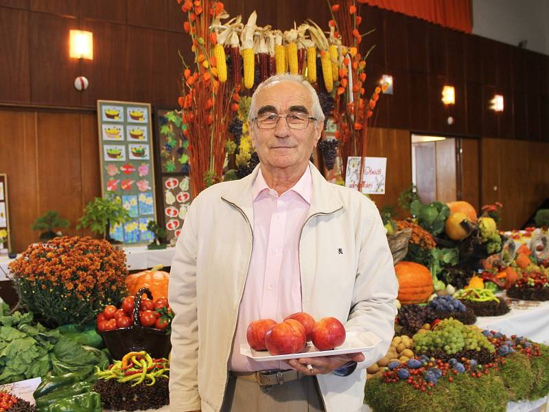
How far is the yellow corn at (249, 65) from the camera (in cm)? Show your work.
Endpoints: (248, 48), (250, 88)
Real size ≈ 20.9 cm
Size in the image = √((250 - 248)² + (88 - 48)²) = 40 px
Focal length ≈ 520 px
Distance from the camera = focal length · real size / size in the image = 520 · 20.9 / 40 = 271.7 cm
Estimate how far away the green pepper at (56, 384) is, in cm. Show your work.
Endpoints: (33, 393), (78, 375)
Real size ≈ 15.9 cm
Size in the image = √((78 - 33)² + (393 - 375)²) = 48 px
Distance from the camera = focal length · real size / size in the image = 520 · 15.9 / 48 = 172.2 cm
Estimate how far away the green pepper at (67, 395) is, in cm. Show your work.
Endpoints: (35, 399), (99, 399)
Real size ≈ 20.1 cm
Size in the image = 99 - 35 = 64 px
Distance from the camera = focal length · real size / size in the image = 520 · 20.1 / 64 = 163.3 cm
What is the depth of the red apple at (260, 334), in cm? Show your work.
Endpoints: (261, 319), (261, 351)
Real size ≈ 8.1 cm
Size in the image = 351 - 319 = 32 px
Distance from the camera = focal length · real size / size in the image = 520 · 8.1 / 32 = 131.6 cm
